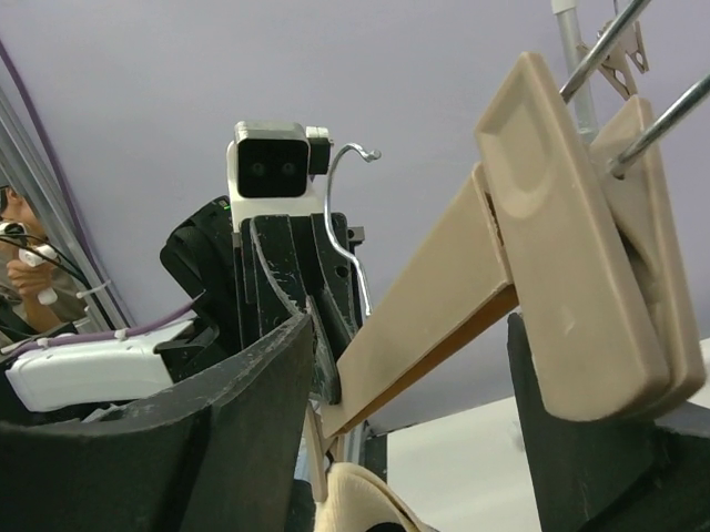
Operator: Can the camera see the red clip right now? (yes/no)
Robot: no
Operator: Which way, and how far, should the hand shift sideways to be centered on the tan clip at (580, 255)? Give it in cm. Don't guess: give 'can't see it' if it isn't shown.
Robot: 2.5 centimeters to the right
